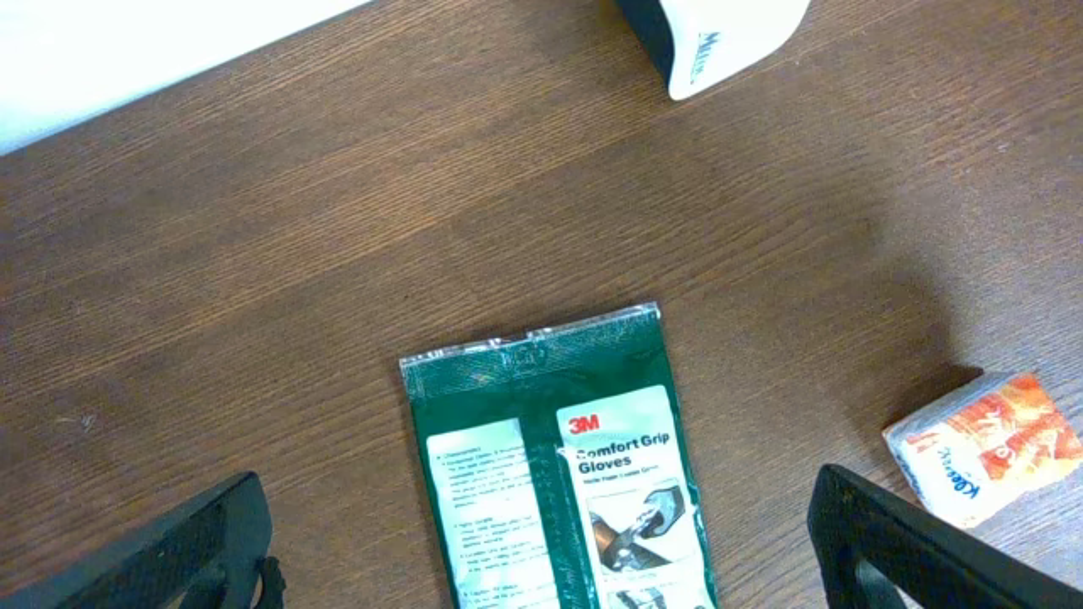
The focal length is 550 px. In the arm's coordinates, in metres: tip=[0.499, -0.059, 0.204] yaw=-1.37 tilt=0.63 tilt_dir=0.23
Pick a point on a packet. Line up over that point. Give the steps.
Packet: pixel (562, 488)
Where the gripper would land: (548, 434)
Error right in the image ≈ 0.008 m
Error up in the image ≈ -0.027 m
Image right, in the arm's axes = (cos(yaw), sin(yaw)) = (cos(-1.37), sin(-1.37)) = (0.199, -0.980)
Image up, in the arm's axes = (-sin(yaw), cos(yaw)) = (0.980, 0.199)
Move = error right × image right + error up × image up = 0.008 × (0.199, -0.980) + (-0.027) × (0.980, 0.199) = (-0.025, -0.013) m
New position = tip + move = (0.499, -0.059) + (-0.025, -0.013) = (0.474, -0.072) m
Length of the move = √((-0.025)² + (-0.013)²) = 0.028 m
Lined up already (within 0.02 m)? 0.028 ≥ 0.02, so no
